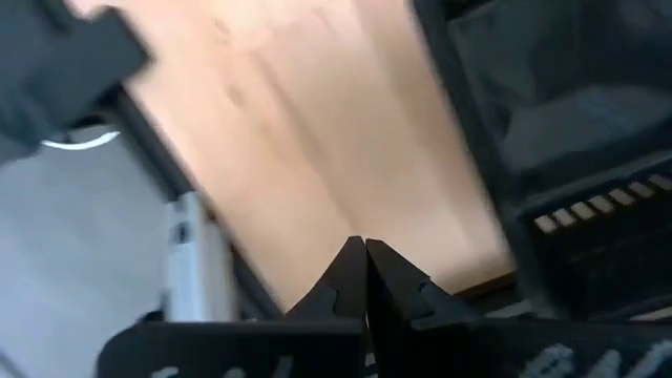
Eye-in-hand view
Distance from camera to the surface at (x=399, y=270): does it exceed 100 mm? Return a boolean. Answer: false
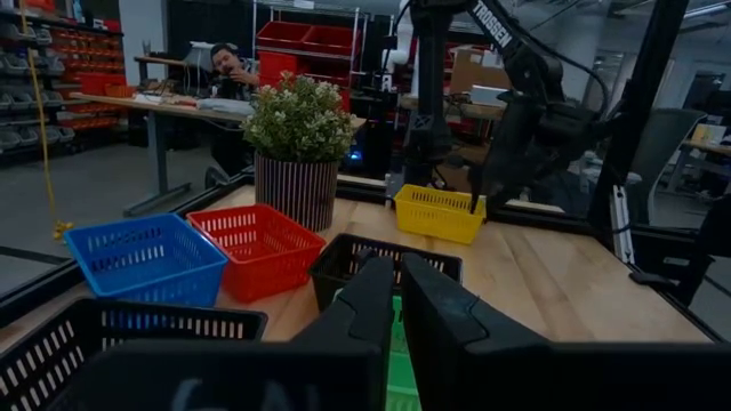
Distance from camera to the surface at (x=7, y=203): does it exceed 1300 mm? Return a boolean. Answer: true
